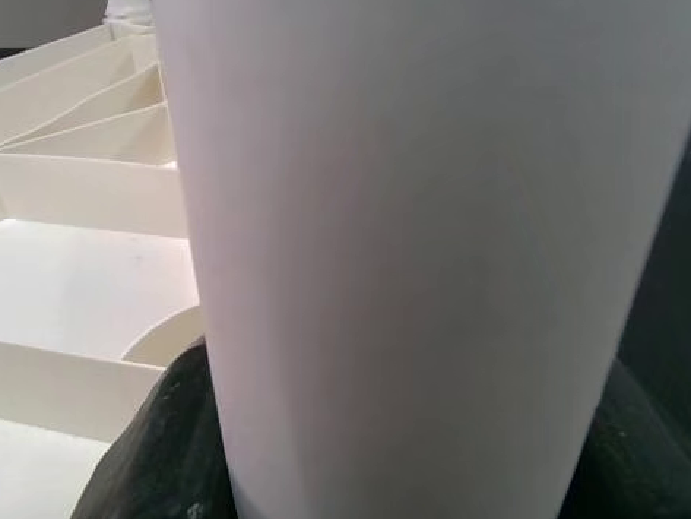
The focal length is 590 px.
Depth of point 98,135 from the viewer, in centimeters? around 28.0 centimeters
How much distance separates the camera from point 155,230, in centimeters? around 25.0 centimeters
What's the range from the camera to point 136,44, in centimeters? around 43.7 centimeters
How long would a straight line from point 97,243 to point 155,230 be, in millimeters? around 25 millimeters
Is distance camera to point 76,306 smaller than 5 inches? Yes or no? no
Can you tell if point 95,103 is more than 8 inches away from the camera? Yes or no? yes
